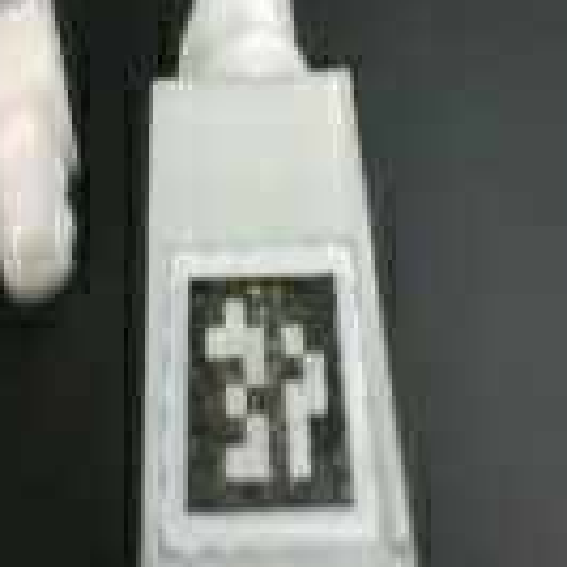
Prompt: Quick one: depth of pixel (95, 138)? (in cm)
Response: 22.6 cm

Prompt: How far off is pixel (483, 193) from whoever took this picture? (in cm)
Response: 23.1 cm

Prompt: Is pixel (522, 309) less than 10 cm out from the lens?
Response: nope

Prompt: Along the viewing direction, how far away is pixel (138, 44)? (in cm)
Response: 23.6 cm

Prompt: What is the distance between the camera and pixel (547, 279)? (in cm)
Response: 22.5 cm

